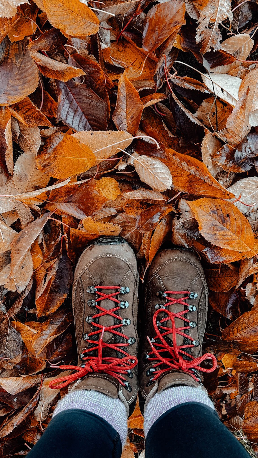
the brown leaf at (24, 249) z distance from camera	23in.
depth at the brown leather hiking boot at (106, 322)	24in.
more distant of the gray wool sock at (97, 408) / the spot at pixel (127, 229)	The spot at pixel (127, 229).
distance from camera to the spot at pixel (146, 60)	22in.
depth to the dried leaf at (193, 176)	21in.
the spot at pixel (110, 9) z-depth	21in.
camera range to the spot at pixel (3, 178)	23in.
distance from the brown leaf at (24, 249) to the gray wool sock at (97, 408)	10in.
